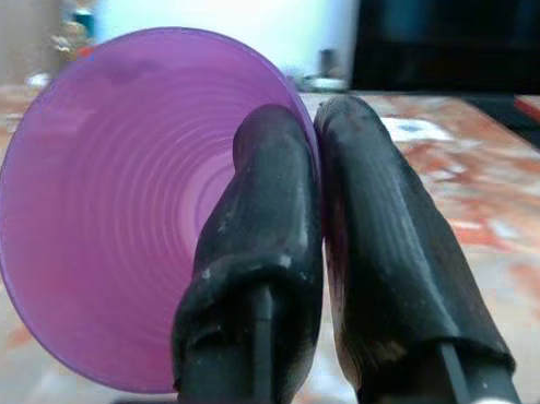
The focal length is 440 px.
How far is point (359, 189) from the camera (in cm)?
6.8
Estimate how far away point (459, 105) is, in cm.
87.5
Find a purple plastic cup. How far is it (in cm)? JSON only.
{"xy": [117, 168], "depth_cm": 12.4}
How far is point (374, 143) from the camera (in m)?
0.074
